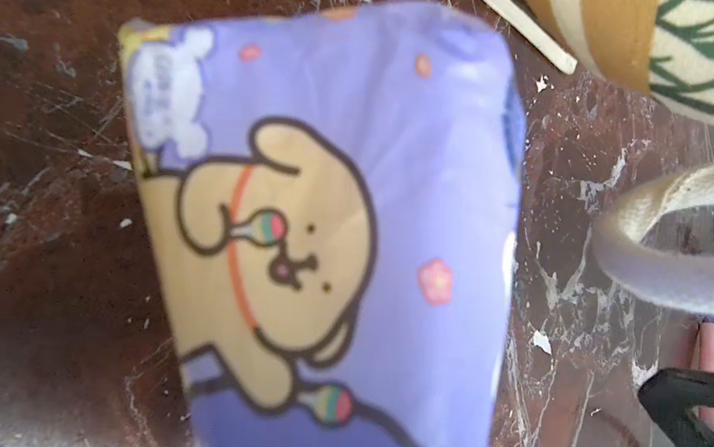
- Going by depth from the camera, is the point at 57,270 the nearer one relative to the point at 434,108?
- no
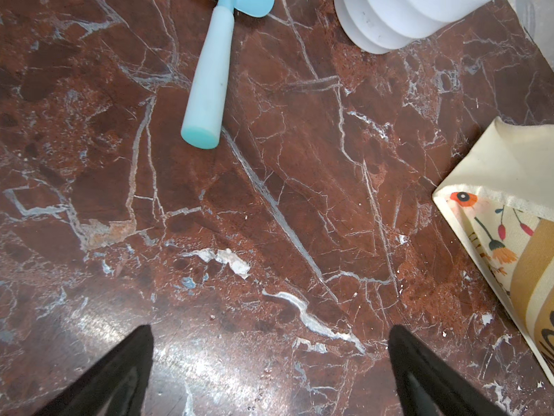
- Going by depth from the camera, is the point at 531,248 the nearer one relative to the point at 210,295?
- no
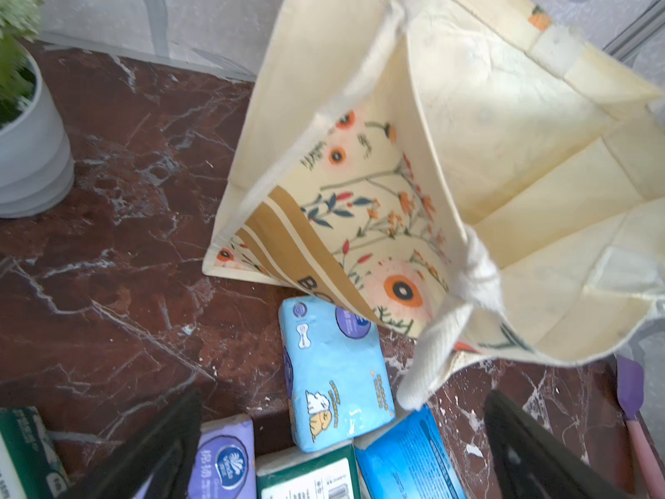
- Going by depth from the camera, is the point at 75,250 the nearer one relative to the point at 450,33?
- no
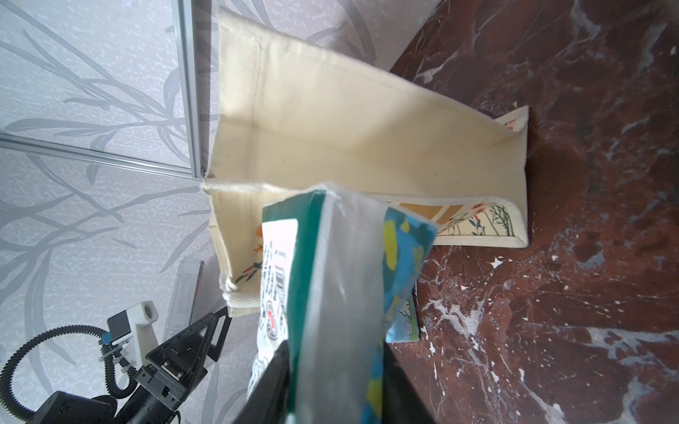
- Going by depth from the camera, is the point at 426,372 the nearer one relative to the point at 202,25?
- yes
